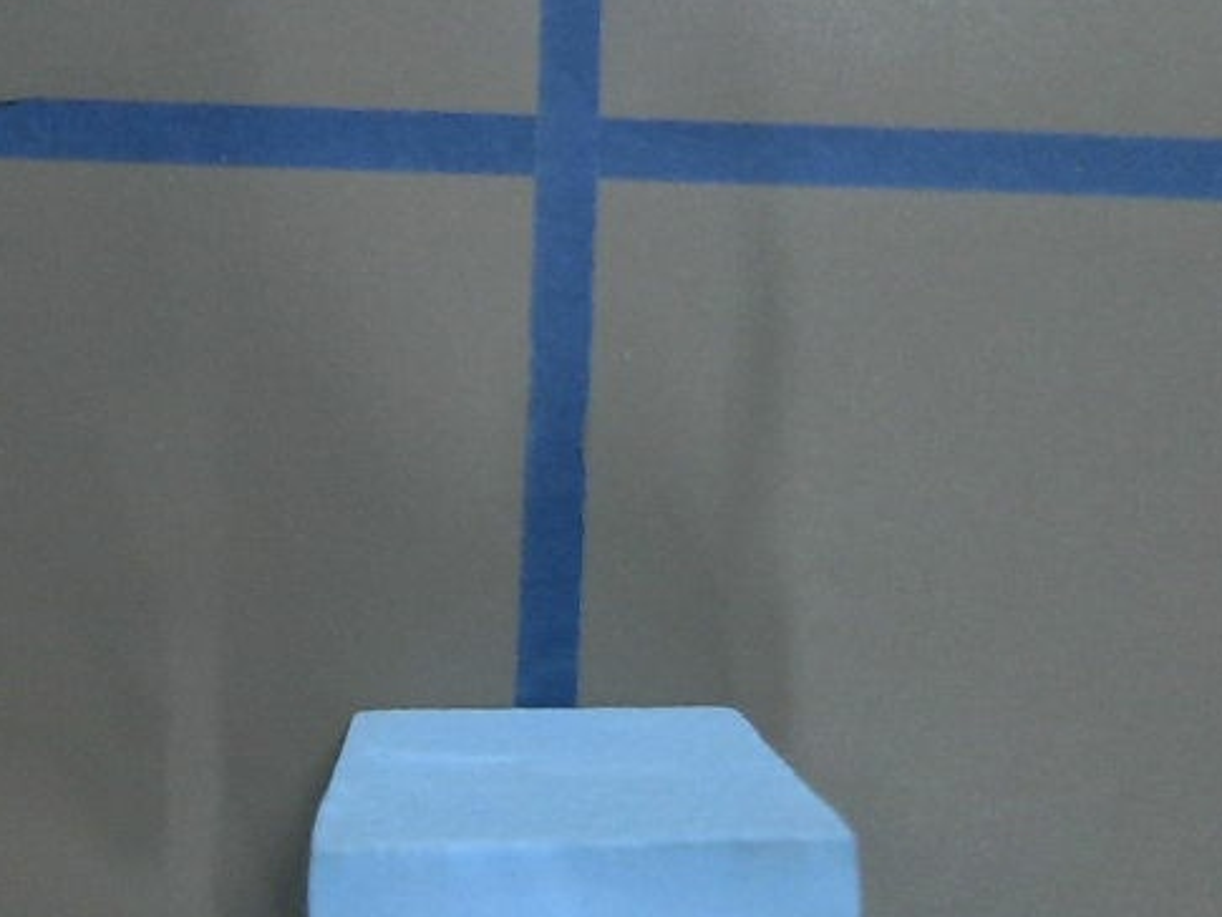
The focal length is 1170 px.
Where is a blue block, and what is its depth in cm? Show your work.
Location: (590, 852)
Opposite edges: (313, 852), (855, 852)
Span in the image = 855 - 313 = 542 px
True span: about 5.8 cm
Distance from the camera = focal length * true span / span in the image = 1170 * 5.8 / 542 = 12.5 cm
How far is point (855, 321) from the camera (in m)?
0.186
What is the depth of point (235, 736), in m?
0.185
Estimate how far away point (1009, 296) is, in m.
0.186
